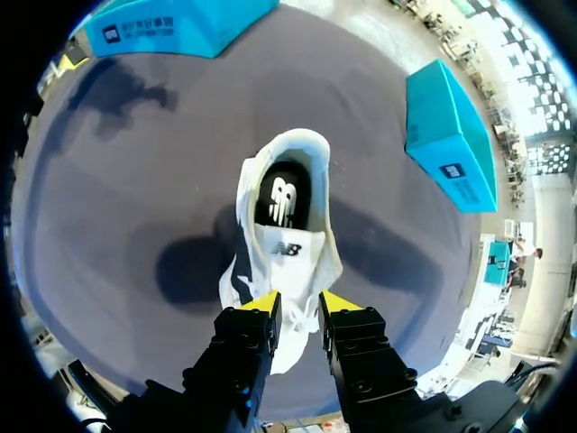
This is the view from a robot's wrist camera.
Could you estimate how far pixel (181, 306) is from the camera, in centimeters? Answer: 19.6 centimeters
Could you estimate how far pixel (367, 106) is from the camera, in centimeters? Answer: 30.7 centimeters
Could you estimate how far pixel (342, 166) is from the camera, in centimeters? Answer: 28.2 centimeters
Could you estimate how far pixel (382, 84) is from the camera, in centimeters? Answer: 33.1 centimeters
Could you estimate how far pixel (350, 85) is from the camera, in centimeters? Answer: 29.4 centimeters
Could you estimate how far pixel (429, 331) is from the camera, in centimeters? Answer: 41.0 centimeters
